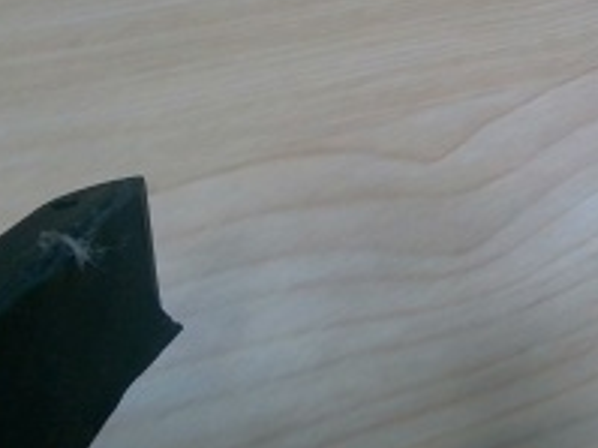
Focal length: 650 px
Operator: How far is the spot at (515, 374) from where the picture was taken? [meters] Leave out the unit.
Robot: 0.130
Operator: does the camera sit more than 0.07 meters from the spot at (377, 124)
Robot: yes
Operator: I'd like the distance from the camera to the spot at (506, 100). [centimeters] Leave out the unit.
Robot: 16.4
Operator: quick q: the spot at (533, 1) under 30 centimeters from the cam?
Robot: yes
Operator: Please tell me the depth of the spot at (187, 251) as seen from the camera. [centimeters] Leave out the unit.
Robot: 15.0
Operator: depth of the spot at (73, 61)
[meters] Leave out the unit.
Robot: 0.179
